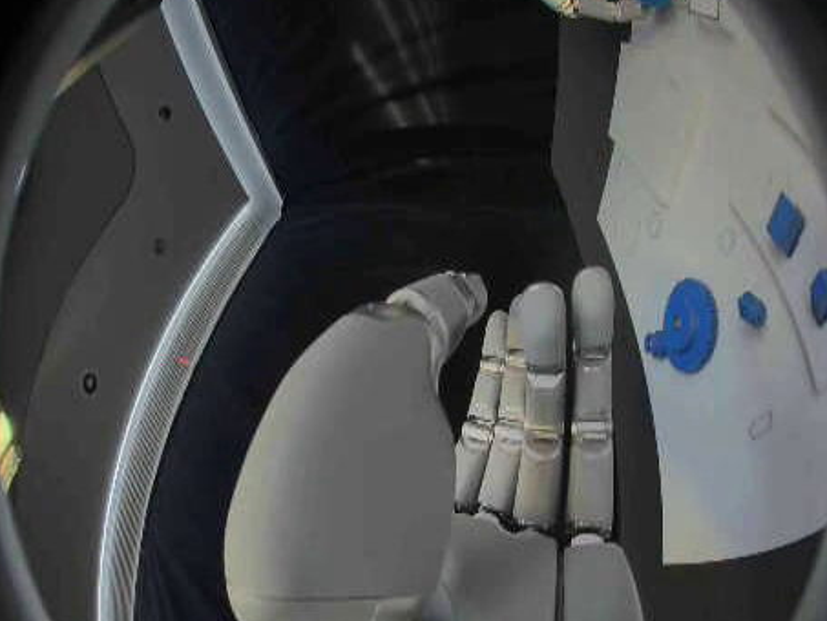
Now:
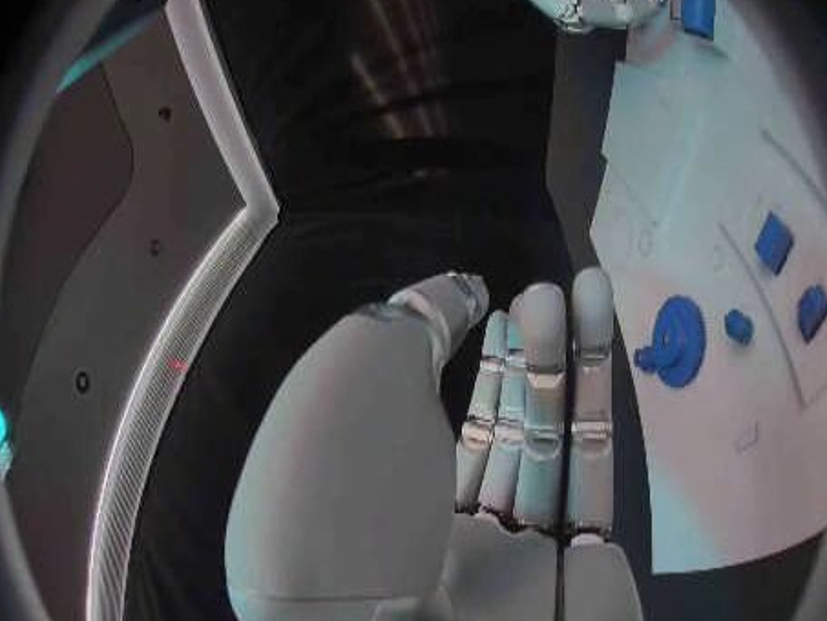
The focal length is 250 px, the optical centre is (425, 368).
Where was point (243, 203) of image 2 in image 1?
[246, 199]
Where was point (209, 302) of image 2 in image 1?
[213, 299]
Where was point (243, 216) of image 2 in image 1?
[246, 212]
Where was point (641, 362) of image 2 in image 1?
[652, 347]
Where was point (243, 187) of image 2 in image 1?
[246, 183]
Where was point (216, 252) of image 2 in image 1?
[219, 250]
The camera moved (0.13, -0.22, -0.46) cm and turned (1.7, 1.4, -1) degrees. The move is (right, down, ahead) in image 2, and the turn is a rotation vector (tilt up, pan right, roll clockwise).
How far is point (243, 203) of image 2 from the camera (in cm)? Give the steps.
In image 1: (246, 199)
Lens distortion: too large to triangulate
Depth by eye ≈ 114.9 cm
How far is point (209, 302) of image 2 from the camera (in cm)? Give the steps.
In image 1: (213, 299)
Lens distortion: too large to triangulate
Depth by eye ≈ 103.1 cm
